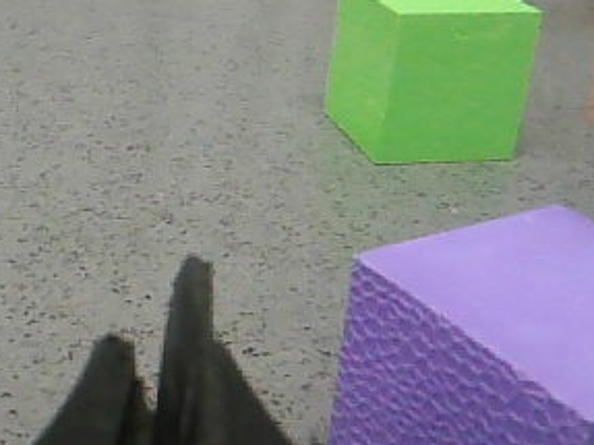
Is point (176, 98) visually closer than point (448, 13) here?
No

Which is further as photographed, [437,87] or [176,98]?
[176,98]

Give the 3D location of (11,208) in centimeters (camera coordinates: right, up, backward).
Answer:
(-9.8, 0.5, -34.0)

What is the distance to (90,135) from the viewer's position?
0.405m

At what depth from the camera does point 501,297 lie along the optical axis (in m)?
0.202

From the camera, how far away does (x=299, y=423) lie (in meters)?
0.255

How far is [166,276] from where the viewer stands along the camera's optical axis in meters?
0.311

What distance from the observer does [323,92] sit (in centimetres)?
48.4

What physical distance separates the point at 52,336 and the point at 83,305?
1.8 cm

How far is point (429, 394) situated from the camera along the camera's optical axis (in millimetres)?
200

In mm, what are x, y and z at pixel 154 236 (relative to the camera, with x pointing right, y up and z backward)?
(-47, -5, -333)

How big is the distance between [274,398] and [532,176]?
0.632 feet

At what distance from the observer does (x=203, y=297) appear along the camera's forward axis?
4.81 inches

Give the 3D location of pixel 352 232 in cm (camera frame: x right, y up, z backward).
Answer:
(1.9, -0.3, -35.3)

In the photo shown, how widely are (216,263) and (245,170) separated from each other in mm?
77

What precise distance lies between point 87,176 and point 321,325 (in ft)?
0.398

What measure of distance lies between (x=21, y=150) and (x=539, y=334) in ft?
0.820

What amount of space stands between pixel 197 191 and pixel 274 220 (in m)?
0.033

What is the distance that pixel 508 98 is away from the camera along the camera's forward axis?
414mm

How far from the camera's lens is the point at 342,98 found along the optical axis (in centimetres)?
43.8
